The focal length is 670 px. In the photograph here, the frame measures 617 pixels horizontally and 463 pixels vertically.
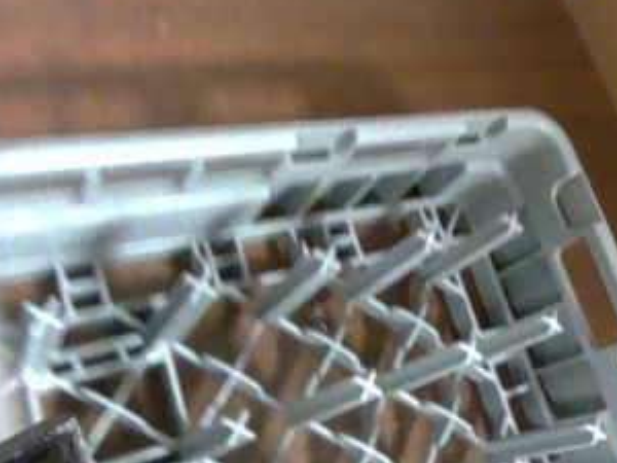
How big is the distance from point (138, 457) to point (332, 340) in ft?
0.350

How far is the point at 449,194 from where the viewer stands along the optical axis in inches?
16.04

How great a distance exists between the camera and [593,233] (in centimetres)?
34.8

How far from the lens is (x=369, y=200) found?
1.252 ft

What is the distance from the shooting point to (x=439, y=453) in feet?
1.171

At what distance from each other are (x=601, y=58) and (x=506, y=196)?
10.52 inches

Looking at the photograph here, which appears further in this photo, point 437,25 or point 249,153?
point 437,25

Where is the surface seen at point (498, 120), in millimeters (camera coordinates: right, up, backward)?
(102, 59, -346)

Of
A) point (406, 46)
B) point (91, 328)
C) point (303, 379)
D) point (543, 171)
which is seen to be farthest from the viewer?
point (406, 46)

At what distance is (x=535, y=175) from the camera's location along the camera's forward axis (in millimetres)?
376

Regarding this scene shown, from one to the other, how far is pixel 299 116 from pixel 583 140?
25.3cm

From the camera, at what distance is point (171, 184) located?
0.967 feet

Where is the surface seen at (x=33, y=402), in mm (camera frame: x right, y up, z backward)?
(-110, -70, -293)

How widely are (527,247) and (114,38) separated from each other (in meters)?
0.268

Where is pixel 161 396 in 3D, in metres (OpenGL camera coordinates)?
(-0.065, -0.075, -0.319)

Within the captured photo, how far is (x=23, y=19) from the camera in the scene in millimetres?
376

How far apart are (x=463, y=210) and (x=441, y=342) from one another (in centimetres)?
8.9

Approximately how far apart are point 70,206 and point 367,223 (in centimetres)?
17.0

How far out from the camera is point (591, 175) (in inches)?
20.08

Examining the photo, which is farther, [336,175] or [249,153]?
[336,175]

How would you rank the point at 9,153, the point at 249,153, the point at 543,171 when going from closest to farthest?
the point at 9,153 → the point at 249,153 → the point at 543,171

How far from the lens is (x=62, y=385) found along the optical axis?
0.301 metres

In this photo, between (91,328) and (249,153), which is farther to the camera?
(91,328)
